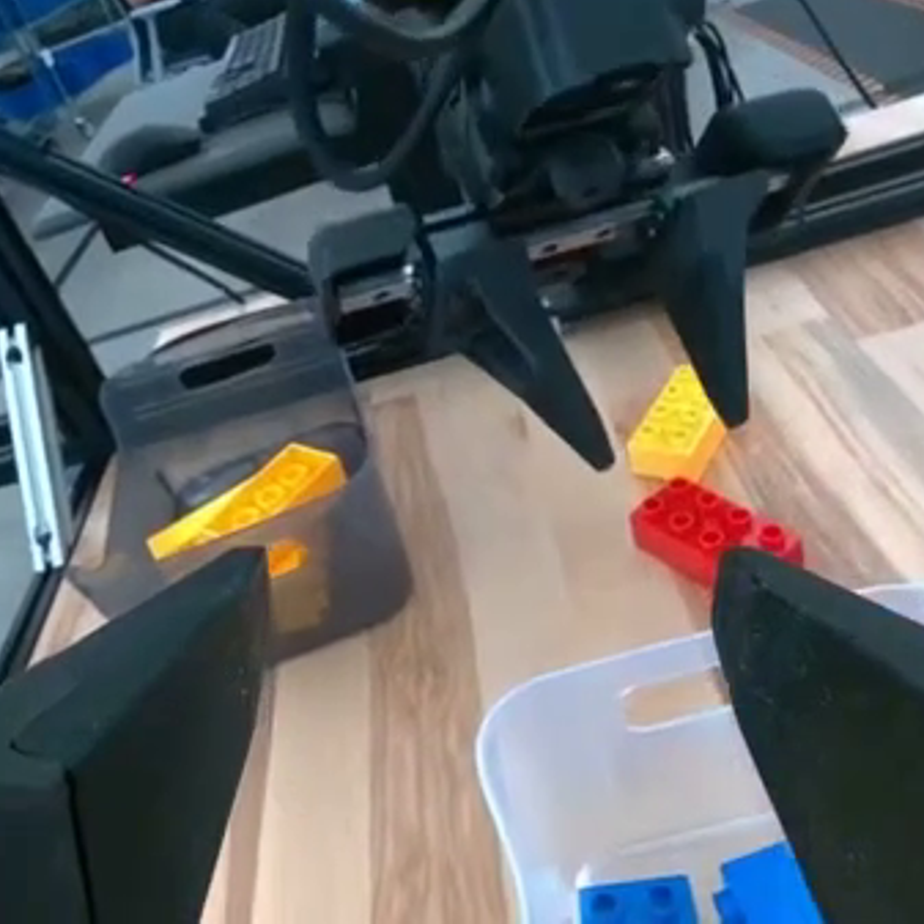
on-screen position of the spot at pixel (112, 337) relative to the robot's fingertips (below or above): above
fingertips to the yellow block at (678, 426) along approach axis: 12 inches
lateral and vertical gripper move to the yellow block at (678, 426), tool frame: 5 inches to the right and 3 inches down
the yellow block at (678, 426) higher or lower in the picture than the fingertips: higher
